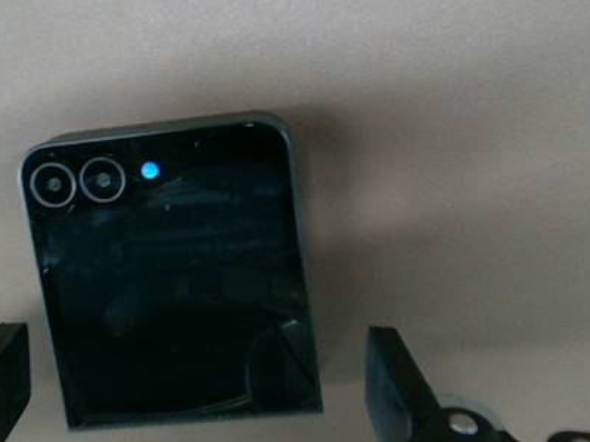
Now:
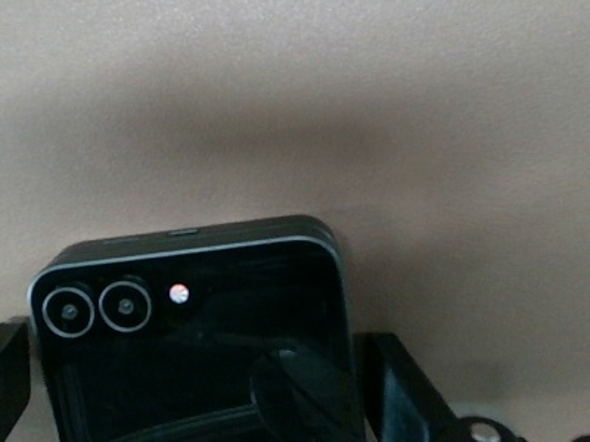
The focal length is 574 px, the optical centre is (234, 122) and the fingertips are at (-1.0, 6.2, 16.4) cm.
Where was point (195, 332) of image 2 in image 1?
[163, 204]
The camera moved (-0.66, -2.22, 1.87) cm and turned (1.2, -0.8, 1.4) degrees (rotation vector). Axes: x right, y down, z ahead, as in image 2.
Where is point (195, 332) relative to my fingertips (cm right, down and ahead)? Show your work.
Match in image 1: (163, 204)
Lens distortion: small
With the camera's turn undone = (163, 204) rotated by (-1.2, 0.8, -1.4) degrees = (173, 218)
Parallax in y = 218 - 332 = -114 px
Pixels from centre = 218 - 122 = 96 px
Depth = (focal length * move down - pixels from centre * move ahead) / parallax = (574 * (-2.22) - 96 * 1.87) / (-114) = (-1274.28 - 179.52) / (-114) = -1453.8 / (-114) = 12.8 cm
Right of the camera = (x - centre x) * depth / focal length = (195 - 234) * 12.8 / 574 = -0.9 cm
Down from the camera = (y - centre y) * depth / focal length = (332 - 122) * 12.8 / 574 = 4.7 cm
From the fingertips = (right, down, depth) - fingertips = (-0.9, 4.7, 12.8) - (-1.0, 6.2, 16.4) = (0.1, -1.5, -3.6) cm
Between the fingers? no
